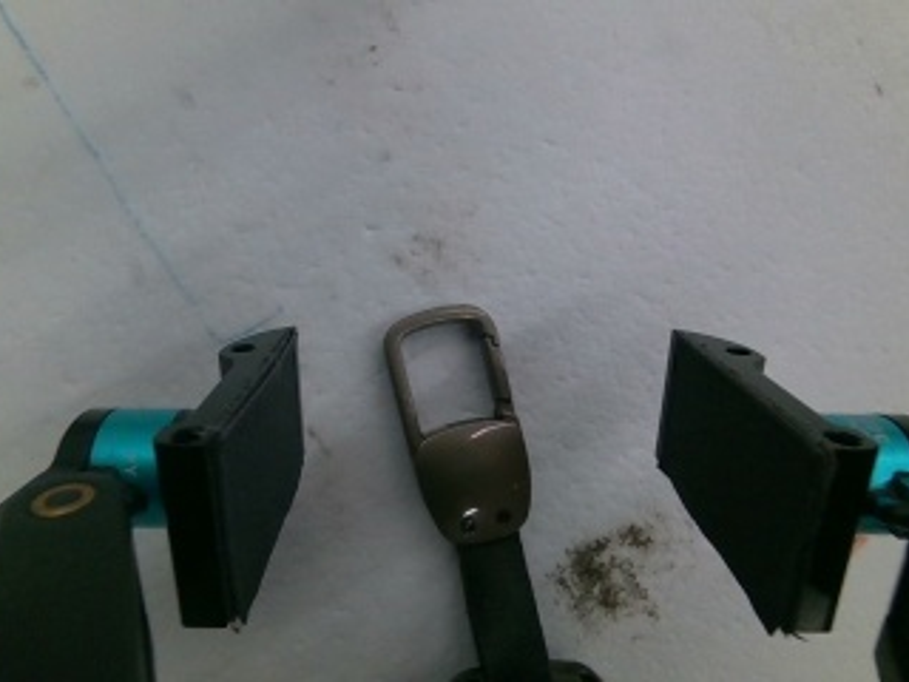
the grey metal clasp at column 470, row 456 breadth: 2.0 centimetres.
length of the grey metal clasp at column 470, row 456: 4.3 centimetres.
the grey metal clasp at column 470, row 456 depth: 11.2 centimetres.
